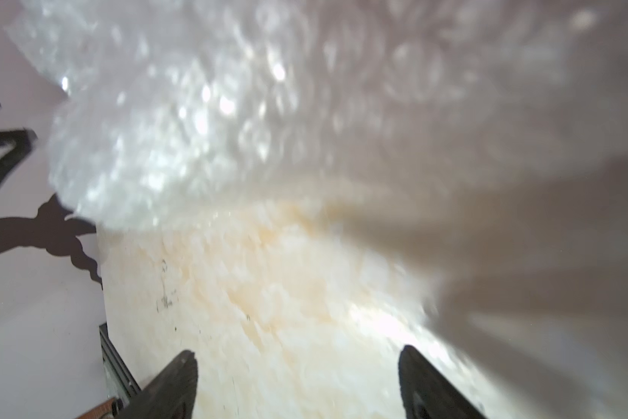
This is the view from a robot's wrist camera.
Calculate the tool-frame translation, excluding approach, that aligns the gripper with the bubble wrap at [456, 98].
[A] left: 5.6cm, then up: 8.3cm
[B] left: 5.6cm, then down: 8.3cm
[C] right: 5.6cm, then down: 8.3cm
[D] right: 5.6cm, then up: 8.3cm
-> D
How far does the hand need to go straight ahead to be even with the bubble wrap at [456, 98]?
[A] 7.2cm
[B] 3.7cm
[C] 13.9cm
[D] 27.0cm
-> B
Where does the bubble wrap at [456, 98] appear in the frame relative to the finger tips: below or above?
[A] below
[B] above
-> B
